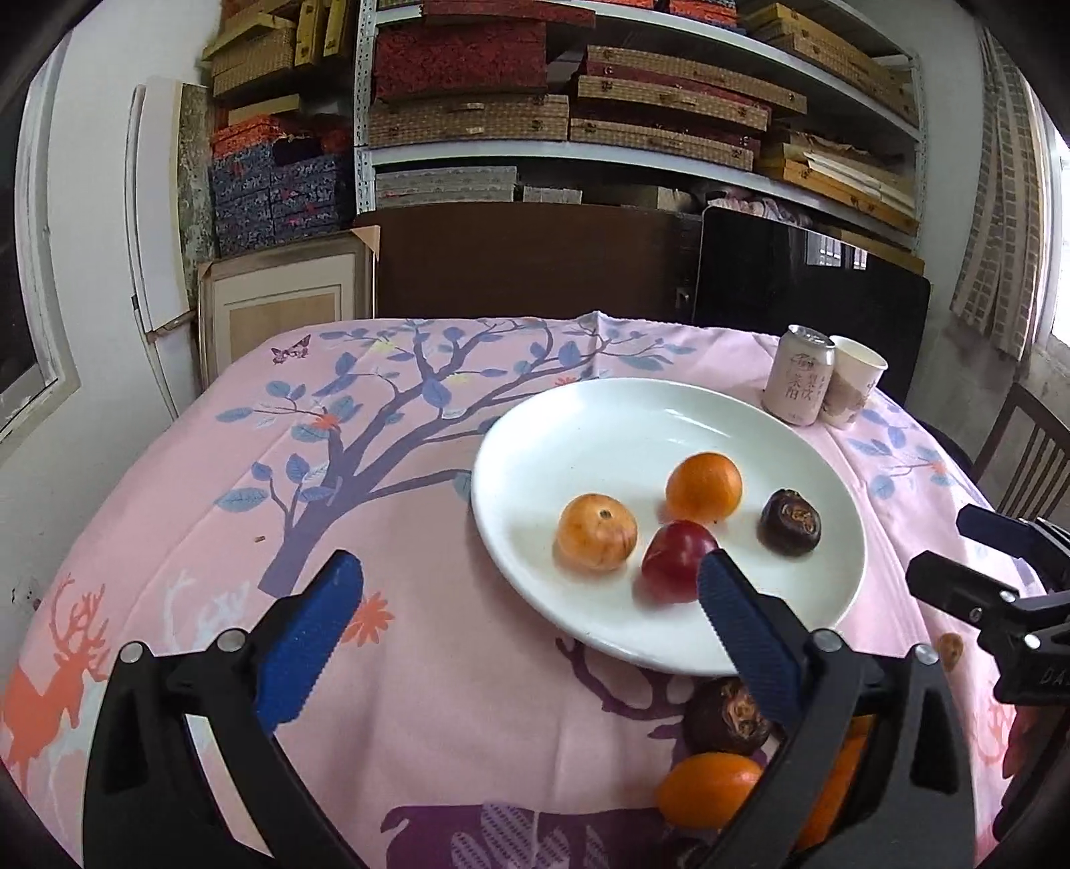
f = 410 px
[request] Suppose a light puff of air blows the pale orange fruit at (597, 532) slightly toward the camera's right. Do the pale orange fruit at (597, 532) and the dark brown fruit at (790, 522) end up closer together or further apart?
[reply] closer together
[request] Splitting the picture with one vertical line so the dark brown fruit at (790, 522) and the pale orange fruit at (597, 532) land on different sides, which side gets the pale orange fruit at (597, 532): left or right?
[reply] left
